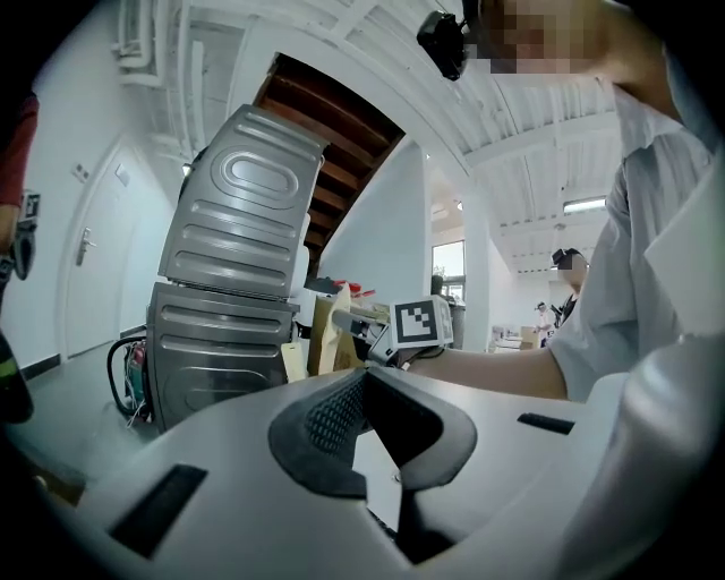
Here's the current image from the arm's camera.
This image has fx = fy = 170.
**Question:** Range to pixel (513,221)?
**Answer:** About 250.9 centimeters

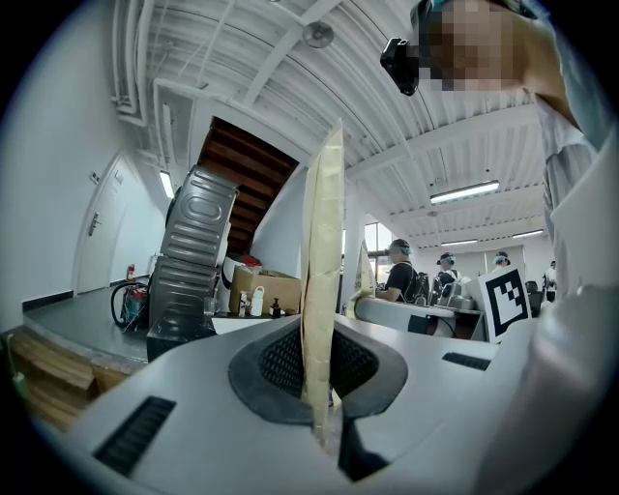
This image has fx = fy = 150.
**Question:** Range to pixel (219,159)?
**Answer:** About 165.0 centimeters

